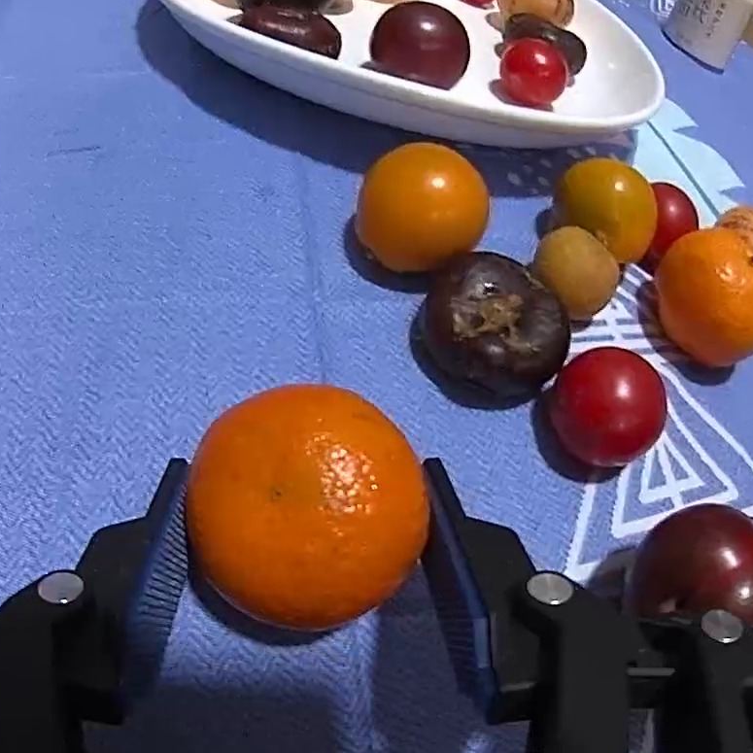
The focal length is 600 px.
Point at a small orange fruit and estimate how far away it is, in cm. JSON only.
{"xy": [309, 510], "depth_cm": 9.1}
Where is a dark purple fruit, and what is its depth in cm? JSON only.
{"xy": [417, 41], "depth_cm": 20.0}
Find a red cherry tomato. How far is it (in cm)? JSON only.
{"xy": [535, 76], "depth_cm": 22.0}
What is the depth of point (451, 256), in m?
0.162
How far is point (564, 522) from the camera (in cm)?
13.5
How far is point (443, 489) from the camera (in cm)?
10.4
